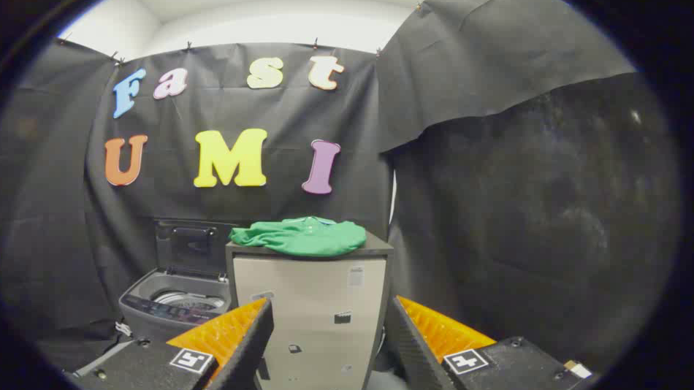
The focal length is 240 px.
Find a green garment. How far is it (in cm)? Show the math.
Position in the image: (304, 236)
Endpoints: (230, 236), (365, 236)
Size in pixels = 365 - 230 = 135 px
True size ≈ 31.3 cm
Distance = focal length * true size / size in pixels = 240 * 31.3 / 135 = 55.6 cm
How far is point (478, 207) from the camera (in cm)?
61.1
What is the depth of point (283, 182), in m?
1.11
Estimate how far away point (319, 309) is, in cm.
51.6
